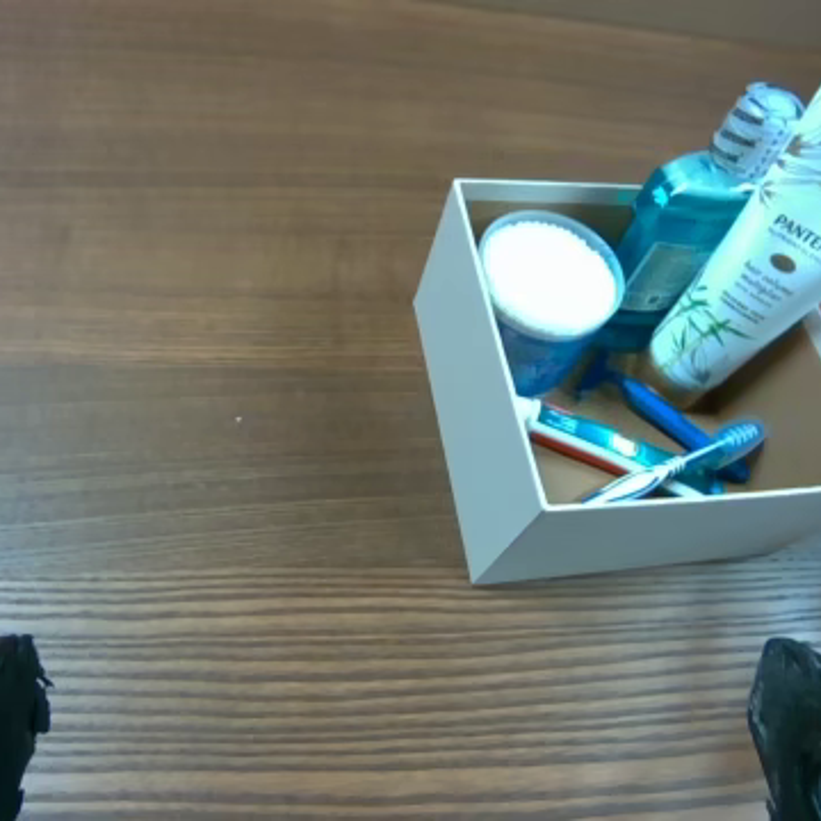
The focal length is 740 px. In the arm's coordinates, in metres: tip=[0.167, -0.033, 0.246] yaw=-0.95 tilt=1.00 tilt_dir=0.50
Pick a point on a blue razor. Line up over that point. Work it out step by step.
Blue razor: at (651, 407)
Spot straight below the gripper: (286, 796)
Gap right in the picture ≈ 0.197 m
Gap up in the picture ≈ 0.208 m
Picture right, in the arm's axes = (cos(yaw), sin(yaw)) = (cos(-0.95), sin(-0.95)) = (0.582, -0.813)
Picture up, in the arm's axes = (-sin(yaw), cos(yaw)) = (0.813, 0.582)
Move = gap right · picture right + gap up · picture up = 0.197 · (0.582, -0.813) + 0.208 · (0.813, 0.582) = (0.284, -0.039) m
Target = tip + move = (0.167, -0.033) + (0.284, -0.039) = (0.451, -0.072) m
Length of the move = √(0.284² + (-0.039)²) = 0.287 m
Lined up already (within 0.02 m)? 0.287 ≥ 0.02, so no
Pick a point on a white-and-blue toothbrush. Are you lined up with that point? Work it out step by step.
White-and-blue toothbrush: at (735, 441)
Spot straight below the gripper: (286, 796)
Gap right in the picture ≈ 0.233 m
Gap up in the picture ≈ 0.179 m
Picture right, in the arm's axes = (cos(yaw), sin(yaw)) = (cos(-0.95), sin(-0.95)) = (0.582, -0.813)
Picture up, in the arm's axes = (-sin(yaw), cos(yaw)) = (0.813, 0.582)
Move = gap right · picture right + gap up · picture up = 0.233 · (0.582, -0.813) + 0.179 · (0.813, 0.582) = (0.281, -0.085) m
Target = tip + move = (0.167, -0.033) + (0.281, -0.085) = (0.448, -0.118) m
Length of the move = √(0.281² + (-0.085)²) = 0.294 m
Lined up (within 0.02 m)? 0.294 ≥ 0.02, so no
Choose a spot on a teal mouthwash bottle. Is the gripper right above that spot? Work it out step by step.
Teal mouthwash bottle: at (689, 201)
Spot straight below the gripper: (286, 796)
Gap right in the picture ≈ 0.171 m
Gap up in the picture ≈ 0.260 m
Picture right, in the arm's axes = (cos(yaw), sin(yaw)) = (cos(-0.95), sin(-0.95)) = (0.582, -0.813)
Picture up, in the arm's axes = (-sin(yaw), cos(yaw)) = (0.813, 0.582)
Move = gap right · picture right + gap up · picture up = 0.171 · (0.582, -0.813) + 0.260 · (0.813, 0.582) = (0.311, 0.012) m
Target = tip + move = (0.167, -0.033) + (0.311, 0.012) = (0.478, -0.021) m
Length of the move = √(0.311² + 0.012²) = 0.311 m
Lined up (within 0.02 m)? 0.311 ≥ 0.02, so no
